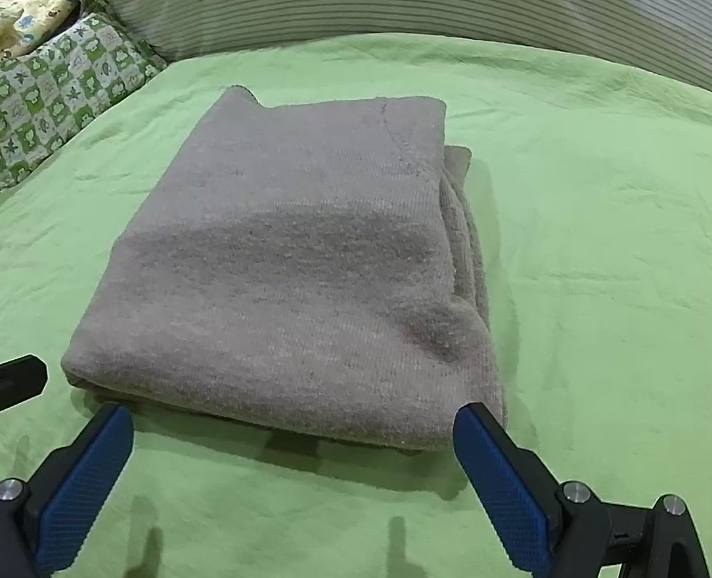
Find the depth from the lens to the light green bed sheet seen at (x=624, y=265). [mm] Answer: 231
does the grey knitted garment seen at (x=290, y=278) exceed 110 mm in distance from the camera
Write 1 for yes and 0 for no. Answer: 1
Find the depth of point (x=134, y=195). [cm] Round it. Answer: 36
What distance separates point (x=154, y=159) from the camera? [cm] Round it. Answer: 40
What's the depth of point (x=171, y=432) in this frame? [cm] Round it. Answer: 19
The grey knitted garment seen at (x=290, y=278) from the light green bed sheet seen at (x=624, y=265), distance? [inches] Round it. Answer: 9
